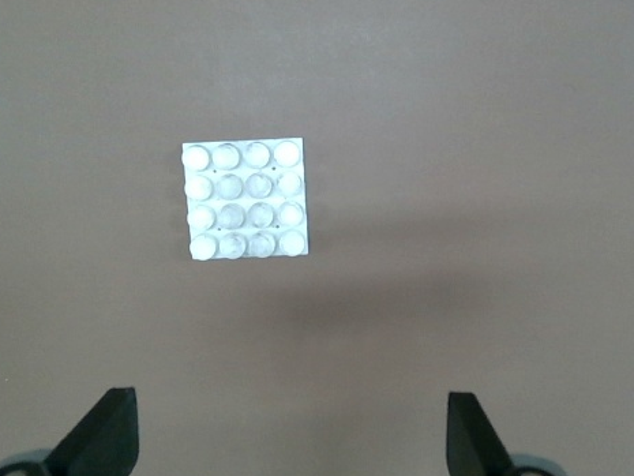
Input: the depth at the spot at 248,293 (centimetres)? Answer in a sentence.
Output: That's 60.1 centimetres.
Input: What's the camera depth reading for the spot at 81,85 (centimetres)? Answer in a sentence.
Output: That's 55.9 centimetres.
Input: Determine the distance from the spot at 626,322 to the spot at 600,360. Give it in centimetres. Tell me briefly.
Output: Around 5.3 centimetres, point to point.
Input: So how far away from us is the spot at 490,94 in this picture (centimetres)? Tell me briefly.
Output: Depth: 54.6 centimetres.
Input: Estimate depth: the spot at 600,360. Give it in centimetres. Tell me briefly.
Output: Roughly 60.2 centimetres from the viewpoint.
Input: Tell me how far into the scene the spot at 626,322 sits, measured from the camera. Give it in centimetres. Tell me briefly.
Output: Depth: 59.2 centimetres.
